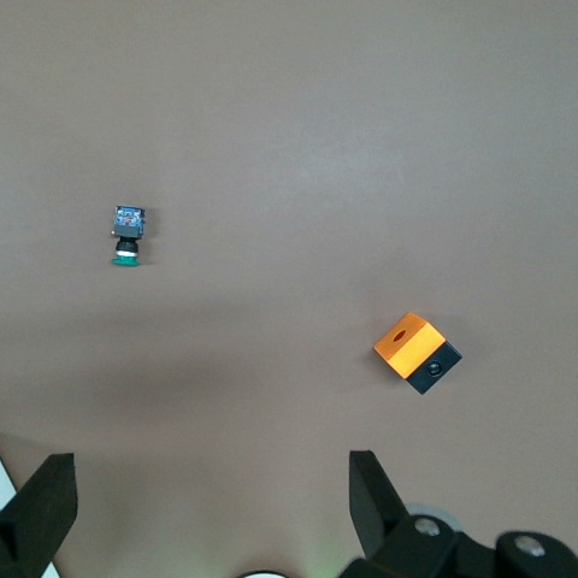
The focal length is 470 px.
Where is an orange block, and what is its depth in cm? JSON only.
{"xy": [413, 340], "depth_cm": 57.9}
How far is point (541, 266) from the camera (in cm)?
63.4
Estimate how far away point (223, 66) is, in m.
0.612
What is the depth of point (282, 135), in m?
0.622
